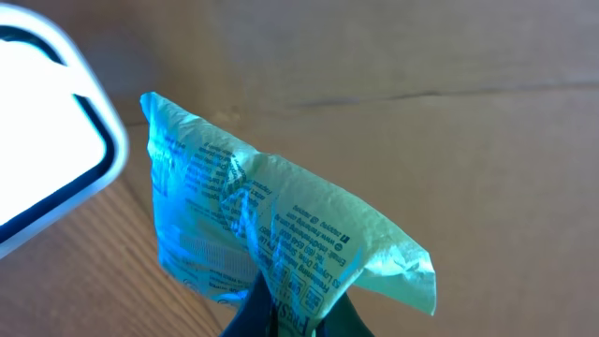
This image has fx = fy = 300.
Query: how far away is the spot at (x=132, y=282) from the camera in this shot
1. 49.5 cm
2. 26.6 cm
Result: 2
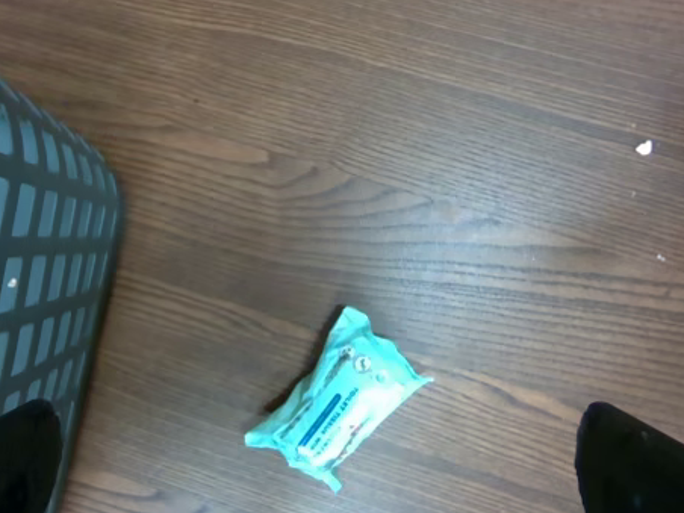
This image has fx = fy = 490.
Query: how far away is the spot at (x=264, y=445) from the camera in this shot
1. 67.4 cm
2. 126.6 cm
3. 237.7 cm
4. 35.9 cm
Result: 4
